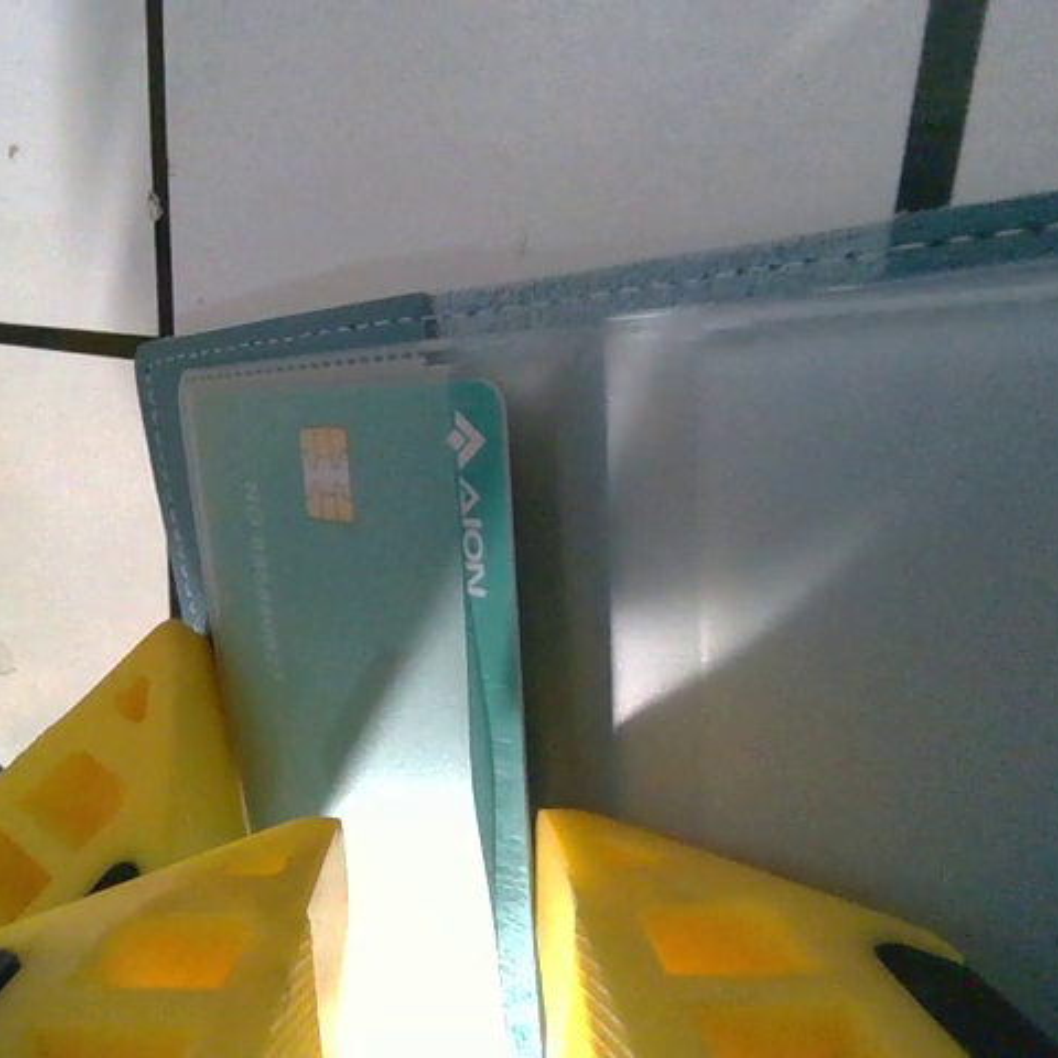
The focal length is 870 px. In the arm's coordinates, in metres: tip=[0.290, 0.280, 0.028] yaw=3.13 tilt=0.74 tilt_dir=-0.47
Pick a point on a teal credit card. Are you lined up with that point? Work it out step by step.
Teal credit card: at (375, 640)
Where the gripper would land if lowered straight down: (468, 838)
Gap right in the image ≈ -0.011 m
Gap up in the image ≈ 0.021 m
Image right, in the arm's axes = (cos(yaw), sin(yaw)) = (cos(3.13), sin(3.13)) = (-1.000, 0.012)
Image up, in the arm's axes = (-sin(yaw), cos(yaw)) = (-0.012, -1.000)
Move = gap right · image right + gap up · image up = -0.011 · (-1.000, 0.012) + 0.021 · (-0.012, -1.000) = (0.011, -0.021) m
Goal = tip + move = (0.290, 0.280) + (0.011, -0.021) = (0.301, 0.259) m
Distance to move = √(0.011² + (-0.021)²) = 0.024 m
Lined up (within 0.02 m)? 0.024 ≥ 0.02, so no
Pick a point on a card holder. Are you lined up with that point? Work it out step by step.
Card holder: at (292, 333)
Where the gripper would land if lowered straight down: (468, 838)
Gap right in the image ≈ -0.029 m
Gap up in the image ≈ 0.057 m
Image right, in the arm's axes = (cos(yaw), sin(yaw)) = (cos(3.13), sin(3.13)) = (-1.000, 0.012)
Image up, in the arm's axes = (-sin(yaw), cos(yaw)) = (-0.012, -1.000)
Move = gap right · image right + gap up · image up = -0.029 · (-1.000, 0.012) + 0.057 · (-0.012, -1.000) = (0.028, -0.057) m
Goal = tip + move = (0.290, 0.280) + (0.028, -0.057) = (0.318, 0.223) m
Distance to move = √(0.028² + (-0.057)²) = 0.064 m
Lined up (within 0.02 m)? 0.064 ≥ 0.02, so no
